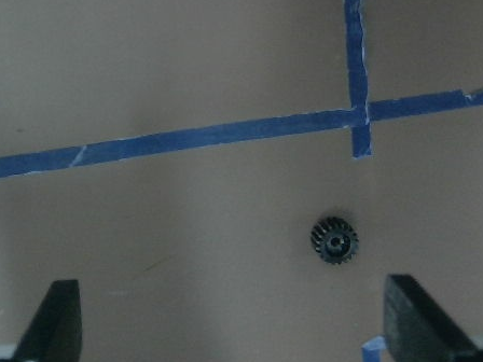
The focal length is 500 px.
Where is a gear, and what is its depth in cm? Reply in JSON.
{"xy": [333, 237], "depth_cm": 25.4}
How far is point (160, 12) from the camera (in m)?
0.234
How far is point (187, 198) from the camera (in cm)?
24.8
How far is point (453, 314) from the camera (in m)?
0.271
